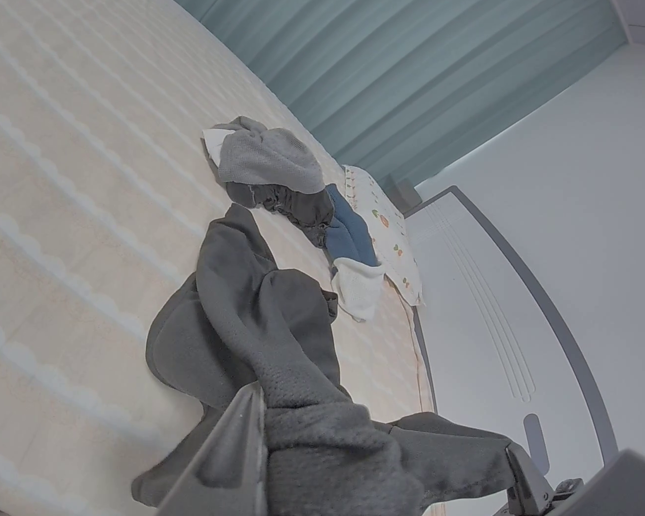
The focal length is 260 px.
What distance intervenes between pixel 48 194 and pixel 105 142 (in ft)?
0.381

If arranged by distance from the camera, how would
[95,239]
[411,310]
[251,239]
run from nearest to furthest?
1. [95,239]
2. [251,239]
3. [411,310]

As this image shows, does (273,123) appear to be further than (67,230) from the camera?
Yes

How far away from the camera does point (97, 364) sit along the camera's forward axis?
0.464ft

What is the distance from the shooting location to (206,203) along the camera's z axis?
0.339 metres

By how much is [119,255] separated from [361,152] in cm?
164.0

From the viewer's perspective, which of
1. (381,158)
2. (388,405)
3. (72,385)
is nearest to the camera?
(72,385)

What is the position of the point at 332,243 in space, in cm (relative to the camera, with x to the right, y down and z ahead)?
(2.2, -3.2, 56.8)

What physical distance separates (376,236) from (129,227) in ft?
2.430

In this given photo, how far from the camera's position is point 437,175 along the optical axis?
1.613 m

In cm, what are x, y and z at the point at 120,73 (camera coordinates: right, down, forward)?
(-33.1, -32.5, 29.1)

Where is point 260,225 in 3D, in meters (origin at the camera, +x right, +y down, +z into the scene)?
(-0.106, -0.057, 0.432)

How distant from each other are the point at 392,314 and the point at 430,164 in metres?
1.261

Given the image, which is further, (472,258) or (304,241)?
(472,258)

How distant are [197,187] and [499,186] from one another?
4.454 feet

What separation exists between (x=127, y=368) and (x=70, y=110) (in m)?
0.321

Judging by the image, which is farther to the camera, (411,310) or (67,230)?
(411,310)

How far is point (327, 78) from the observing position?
1317 millimetres

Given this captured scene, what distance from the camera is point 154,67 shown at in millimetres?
382

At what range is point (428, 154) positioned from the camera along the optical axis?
160.5 cm

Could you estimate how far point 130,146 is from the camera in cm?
25.9

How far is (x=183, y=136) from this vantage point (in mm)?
364

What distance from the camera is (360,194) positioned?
999mm
